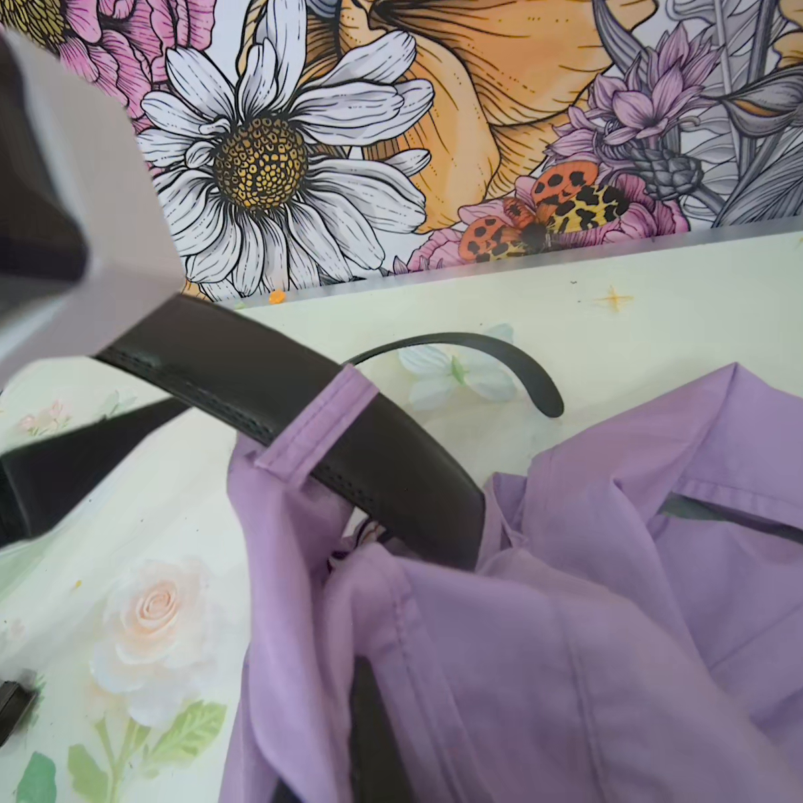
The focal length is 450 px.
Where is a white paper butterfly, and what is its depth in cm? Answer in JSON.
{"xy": [447, 369], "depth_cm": 40.7}
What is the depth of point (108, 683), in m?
0.338
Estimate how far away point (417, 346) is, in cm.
43.2
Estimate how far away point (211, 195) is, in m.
0.473
